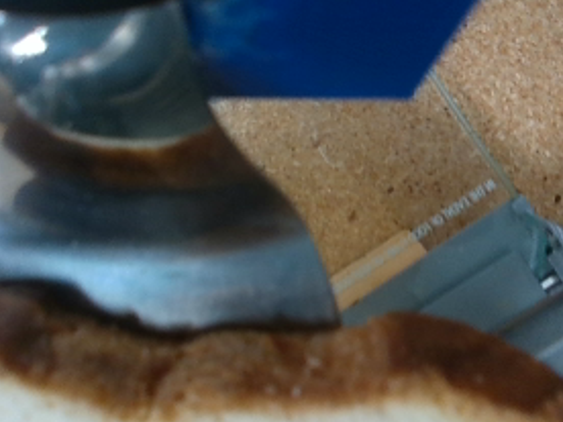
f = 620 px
The spot at pixel (490, 257) has a depth from the camera of 14.2 centimeters.
The distance between the lens and the spot at pixel (559, 119) is 20.4 centimeters.
In camera coordinates, the spot at pixel (496, 78) has a depth of 19.9 centimeters.
From the camera's viewpoint, the closer of the spot at pixel (549, 310) and the spot at pixel (533, 147) is the spot at pixel (549, 310).
